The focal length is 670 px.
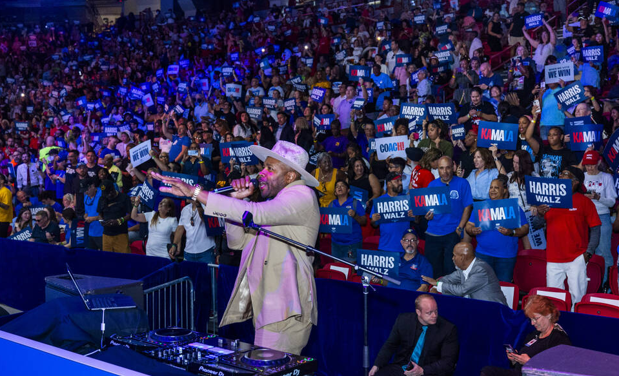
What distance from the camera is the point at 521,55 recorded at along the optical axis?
12013mm

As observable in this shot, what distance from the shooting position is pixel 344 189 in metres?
8.92

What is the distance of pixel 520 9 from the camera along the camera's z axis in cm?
1406

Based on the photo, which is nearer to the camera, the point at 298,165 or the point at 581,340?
the point at 298,165

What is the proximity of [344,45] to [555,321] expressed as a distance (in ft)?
42.3

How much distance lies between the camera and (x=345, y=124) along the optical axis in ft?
43.7

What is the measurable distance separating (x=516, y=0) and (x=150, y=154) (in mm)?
9264

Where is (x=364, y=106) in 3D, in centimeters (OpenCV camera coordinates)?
(107, -160, 1315)

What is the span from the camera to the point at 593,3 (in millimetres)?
14930

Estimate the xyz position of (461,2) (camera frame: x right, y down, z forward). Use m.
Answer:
(3.78, -4.62, 16.69)

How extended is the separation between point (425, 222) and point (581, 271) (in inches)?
91.4

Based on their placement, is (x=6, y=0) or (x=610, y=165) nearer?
(x=610, y=165)

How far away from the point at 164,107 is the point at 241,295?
48.1ft

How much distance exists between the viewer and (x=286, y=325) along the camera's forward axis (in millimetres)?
4161

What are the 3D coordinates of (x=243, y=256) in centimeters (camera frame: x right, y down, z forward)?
(-43, 45, 437)

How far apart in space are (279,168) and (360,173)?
6.00 metres

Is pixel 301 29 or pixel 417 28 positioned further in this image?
pixel 301 29

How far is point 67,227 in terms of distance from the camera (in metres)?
11.2

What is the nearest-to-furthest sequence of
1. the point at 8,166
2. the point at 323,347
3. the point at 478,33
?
the point at 323,347
the point at 478,33
the point at 8,166

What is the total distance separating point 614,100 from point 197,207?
22.4 ft

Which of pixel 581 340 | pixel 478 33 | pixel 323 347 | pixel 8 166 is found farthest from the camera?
pixel 8 166

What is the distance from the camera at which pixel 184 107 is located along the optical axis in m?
17.7

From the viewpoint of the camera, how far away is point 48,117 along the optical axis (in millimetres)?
20904
